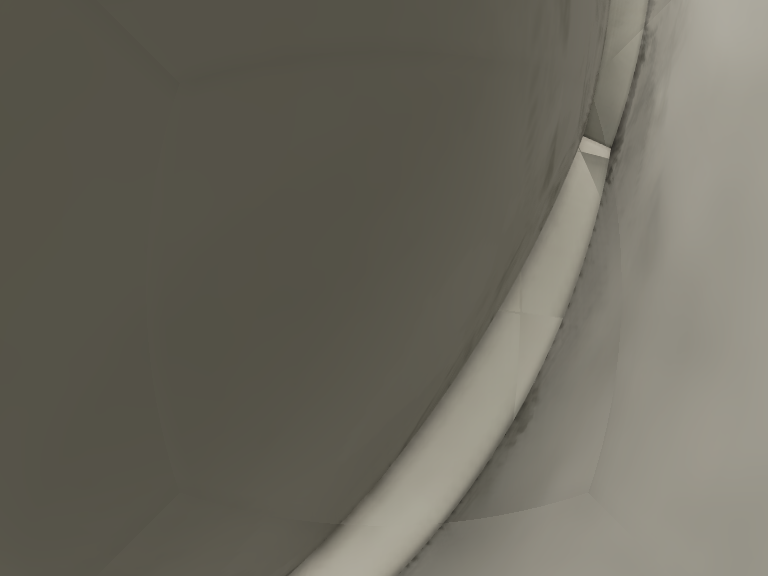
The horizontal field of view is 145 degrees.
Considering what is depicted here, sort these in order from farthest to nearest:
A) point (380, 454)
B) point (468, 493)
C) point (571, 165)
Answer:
point (571, 165)
point (468, 493)
point (380, 454)

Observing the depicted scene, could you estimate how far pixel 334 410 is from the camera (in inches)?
5.37

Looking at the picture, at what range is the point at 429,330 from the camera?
0.687ft

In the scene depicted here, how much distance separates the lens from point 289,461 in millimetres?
123

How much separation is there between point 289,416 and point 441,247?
10.4cm

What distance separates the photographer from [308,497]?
18.3 centimetres

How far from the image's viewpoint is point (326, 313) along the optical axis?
9.1cm

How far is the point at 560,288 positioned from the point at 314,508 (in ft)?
2.492

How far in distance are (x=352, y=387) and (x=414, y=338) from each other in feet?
0.197

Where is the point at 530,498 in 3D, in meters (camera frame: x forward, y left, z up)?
(0.214, -0.139, -0.199)

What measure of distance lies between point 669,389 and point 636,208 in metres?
0.386

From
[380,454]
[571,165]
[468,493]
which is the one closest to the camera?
[380,454]

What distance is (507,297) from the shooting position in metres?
0.724

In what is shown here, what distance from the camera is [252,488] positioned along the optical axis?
10.5cm

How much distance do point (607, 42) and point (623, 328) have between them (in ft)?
4.600

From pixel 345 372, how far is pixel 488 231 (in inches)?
6.13

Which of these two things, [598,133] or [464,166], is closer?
[464,166]

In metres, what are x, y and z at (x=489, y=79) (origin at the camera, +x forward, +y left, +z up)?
(0.102, -0.045, 0.089)

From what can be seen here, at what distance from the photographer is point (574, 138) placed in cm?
66.1

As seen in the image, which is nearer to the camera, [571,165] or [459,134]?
[459,134]

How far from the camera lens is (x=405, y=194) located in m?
0.095

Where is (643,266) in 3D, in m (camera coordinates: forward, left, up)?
(0.248, -0.287, 0.024)

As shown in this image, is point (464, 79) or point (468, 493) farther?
point (468, 493)
